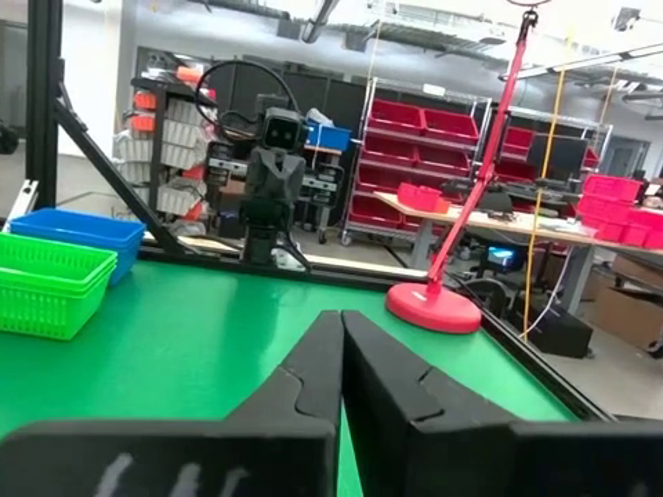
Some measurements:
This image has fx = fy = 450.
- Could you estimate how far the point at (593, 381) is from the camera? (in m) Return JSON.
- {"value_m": 2.691}
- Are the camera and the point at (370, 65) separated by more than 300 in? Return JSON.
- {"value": false}
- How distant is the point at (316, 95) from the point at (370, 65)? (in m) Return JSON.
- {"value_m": 0.797}
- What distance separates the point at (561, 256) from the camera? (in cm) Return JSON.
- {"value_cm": 360.6}
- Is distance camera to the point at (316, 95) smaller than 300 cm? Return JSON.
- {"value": false}
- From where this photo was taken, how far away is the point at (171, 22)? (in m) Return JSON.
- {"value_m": 4.523}
